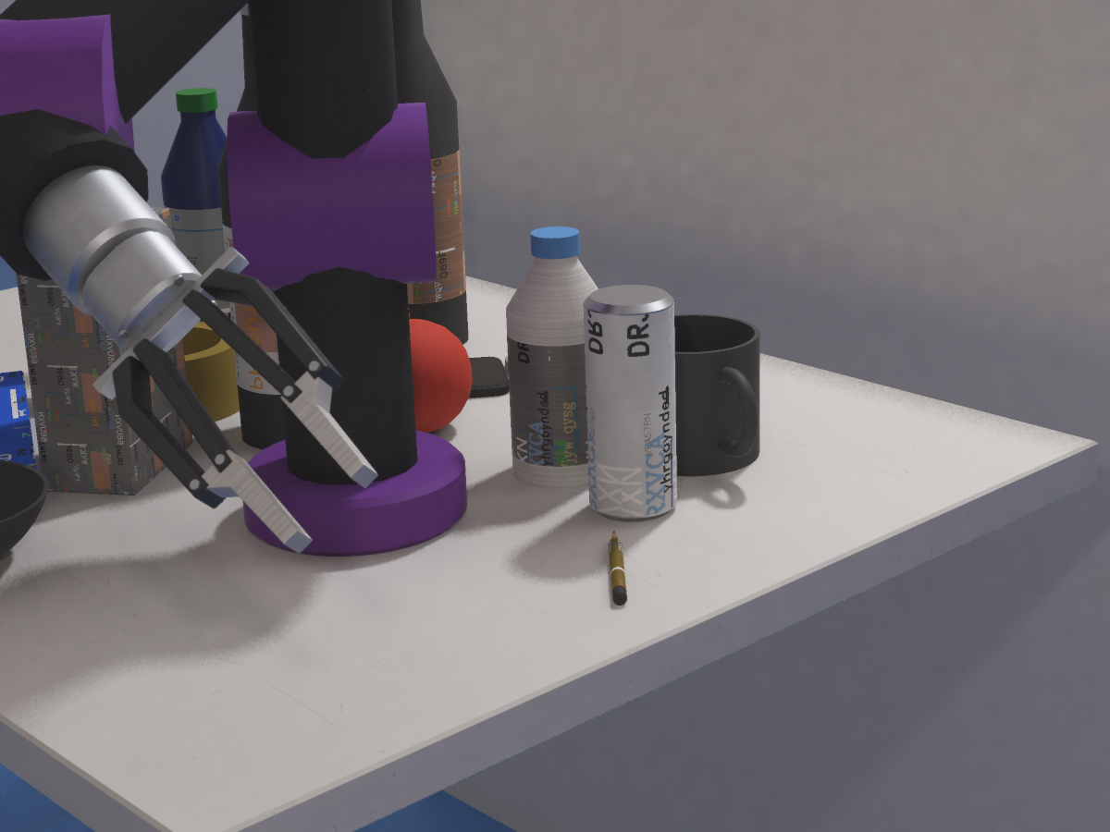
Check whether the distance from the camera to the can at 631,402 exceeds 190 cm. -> No
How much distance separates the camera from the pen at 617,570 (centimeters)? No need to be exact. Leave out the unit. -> 108
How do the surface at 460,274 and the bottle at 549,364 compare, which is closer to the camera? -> bottle at 549,364
